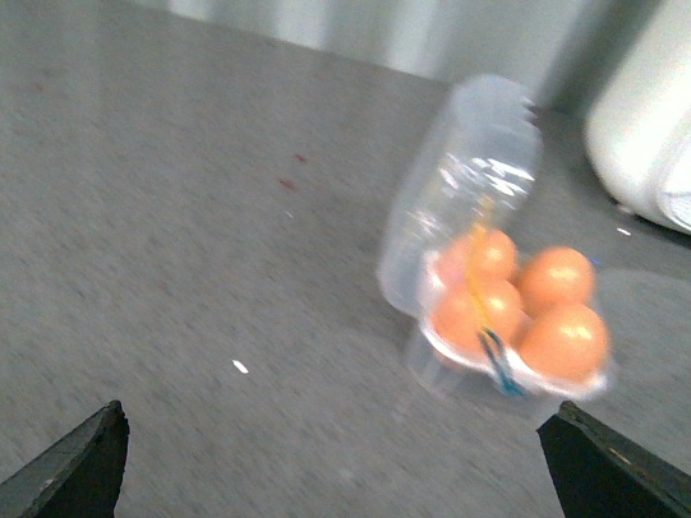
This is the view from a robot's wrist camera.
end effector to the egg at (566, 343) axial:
5 inches.
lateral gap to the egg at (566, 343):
Right: 5 inches.
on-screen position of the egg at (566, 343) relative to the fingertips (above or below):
Above.
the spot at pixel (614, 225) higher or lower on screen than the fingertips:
Higher.
